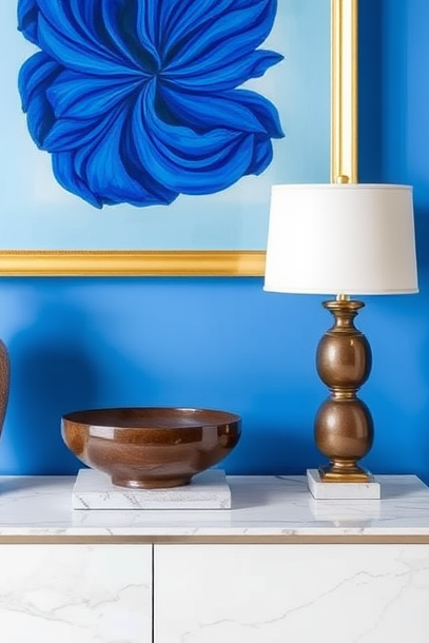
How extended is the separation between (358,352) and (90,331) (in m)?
0.59

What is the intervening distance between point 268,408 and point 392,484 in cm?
31

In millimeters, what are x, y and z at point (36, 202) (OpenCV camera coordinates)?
(-381, -254, 2550)

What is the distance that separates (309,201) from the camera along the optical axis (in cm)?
226

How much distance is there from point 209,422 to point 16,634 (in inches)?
21.5

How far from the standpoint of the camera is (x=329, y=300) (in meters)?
2.54

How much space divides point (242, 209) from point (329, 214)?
1.19ft

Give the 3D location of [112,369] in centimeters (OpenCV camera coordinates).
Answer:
(-22, 10, 261)

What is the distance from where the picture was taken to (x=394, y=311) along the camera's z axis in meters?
2.64

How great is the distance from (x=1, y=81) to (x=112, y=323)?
1.87 feet

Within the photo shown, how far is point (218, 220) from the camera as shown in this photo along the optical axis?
2.57 m

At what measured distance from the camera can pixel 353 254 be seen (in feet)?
7.35

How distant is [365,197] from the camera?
2.25 metres

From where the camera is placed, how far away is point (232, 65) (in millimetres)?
2540

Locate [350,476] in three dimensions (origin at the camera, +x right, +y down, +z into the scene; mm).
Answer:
(264, 301, 2394)

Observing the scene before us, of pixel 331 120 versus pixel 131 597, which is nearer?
pixel 131 597

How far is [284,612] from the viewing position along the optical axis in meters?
2.16

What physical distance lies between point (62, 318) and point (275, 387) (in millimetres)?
485

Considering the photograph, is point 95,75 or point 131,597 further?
point 95,75

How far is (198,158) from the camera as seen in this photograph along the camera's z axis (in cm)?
255

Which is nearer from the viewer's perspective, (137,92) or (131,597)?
(131,597)
